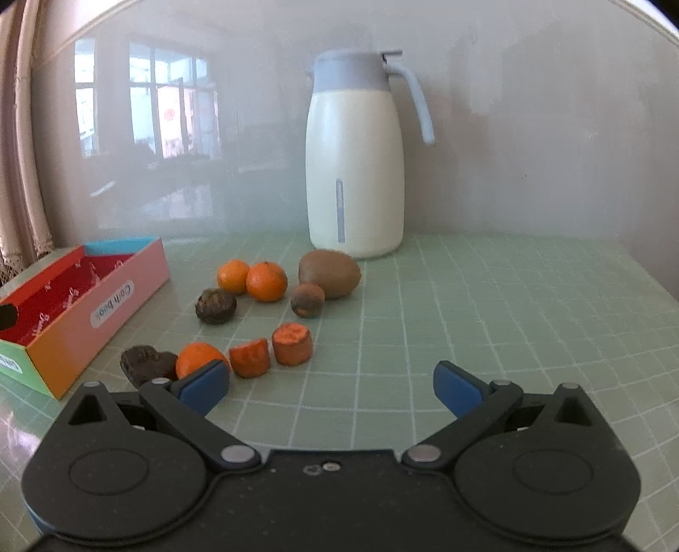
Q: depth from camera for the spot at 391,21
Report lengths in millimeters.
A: Roughly 349 millimeters from the viewpoint.
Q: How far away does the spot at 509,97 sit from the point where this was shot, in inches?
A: The camera is 14.7 inches from the spot at 509,97.
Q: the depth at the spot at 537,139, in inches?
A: That's 15.6 inches.
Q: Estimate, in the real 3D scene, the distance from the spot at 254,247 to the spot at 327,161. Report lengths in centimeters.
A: Estimated: 17.6 centimeters.
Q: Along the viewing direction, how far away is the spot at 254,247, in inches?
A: 18.1 inches or so.
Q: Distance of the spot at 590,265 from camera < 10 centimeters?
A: no
